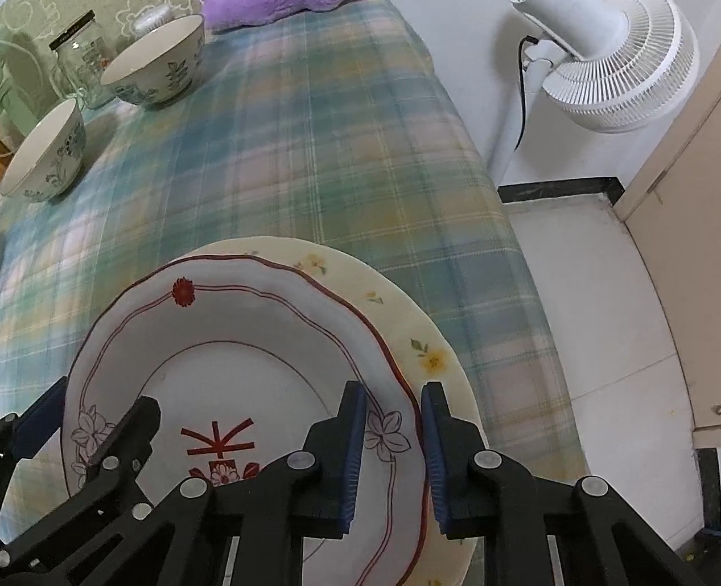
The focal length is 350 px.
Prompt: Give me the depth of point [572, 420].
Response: Roughly 15.1 cm from the viewpoint.

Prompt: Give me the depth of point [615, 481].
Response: Roughly 68.0 cm from the viewpoint.

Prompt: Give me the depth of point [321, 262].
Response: Roughly 14.7 cm from the viewpoint.

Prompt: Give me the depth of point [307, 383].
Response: Roughly 14.1 cm from the viewpoint.

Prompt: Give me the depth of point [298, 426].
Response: Roughly 13.4 cm from the viewpoint.

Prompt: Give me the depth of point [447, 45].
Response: Roughly 50.0 cm from the viewpoint.

